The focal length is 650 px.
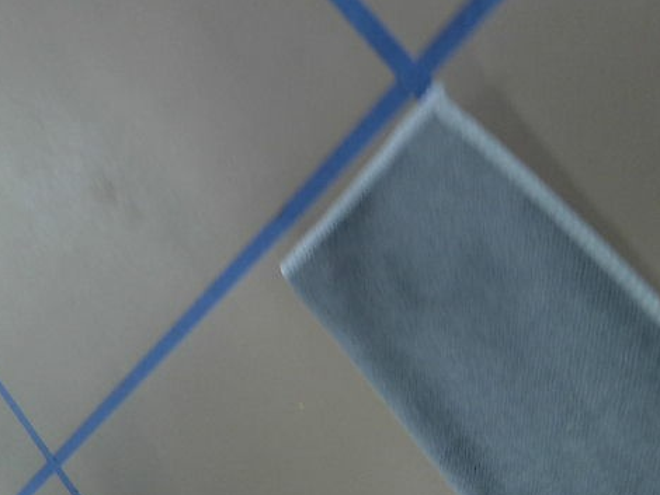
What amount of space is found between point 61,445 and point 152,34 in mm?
313

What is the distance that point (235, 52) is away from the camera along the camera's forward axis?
315 mm

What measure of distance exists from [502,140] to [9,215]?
1.094 ft

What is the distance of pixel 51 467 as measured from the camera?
48.8 centimetres

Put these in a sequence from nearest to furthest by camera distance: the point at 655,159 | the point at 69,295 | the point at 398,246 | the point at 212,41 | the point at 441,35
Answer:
the point at 655,159, the point at 441,35, the point at 398,246, the point at 212,41, the point at 69,295

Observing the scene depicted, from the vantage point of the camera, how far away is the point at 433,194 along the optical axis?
277 millimetres

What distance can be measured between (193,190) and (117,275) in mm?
89

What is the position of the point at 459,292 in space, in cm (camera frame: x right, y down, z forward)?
(5.6, 2.0, 28.4)

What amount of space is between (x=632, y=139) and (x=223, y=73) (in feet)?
0.61

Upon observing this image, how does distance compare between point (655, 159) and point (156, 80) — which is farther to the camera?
point (156, 80)

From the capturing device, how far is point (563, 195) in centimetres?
25.9

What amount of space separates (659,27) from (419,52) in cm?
8.8

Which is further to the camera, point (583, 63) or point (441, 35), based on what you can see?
point (441, 35)

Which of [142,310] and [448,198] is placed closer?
[448,198]

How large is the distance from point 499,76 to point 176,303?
22.1 centimetres

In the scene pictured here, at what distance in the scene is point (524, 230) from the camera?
0.26 metres

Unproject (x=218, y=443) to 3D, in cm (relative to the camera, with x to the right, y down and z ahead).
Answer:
(-6.8, 12.0, 39.1)

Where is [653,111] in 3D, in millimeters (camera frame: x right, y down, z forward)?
(116, -49, 237)

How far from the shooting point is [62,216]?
406 millimetres

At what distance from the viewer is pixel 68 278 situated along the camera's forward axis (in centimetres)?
42.0

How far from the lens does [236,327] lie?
14.15 inches

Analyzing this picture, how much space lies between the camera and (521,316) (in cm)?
27.6

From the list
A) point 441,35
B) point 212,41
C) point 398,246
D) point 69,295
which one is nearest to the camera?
point 441,35
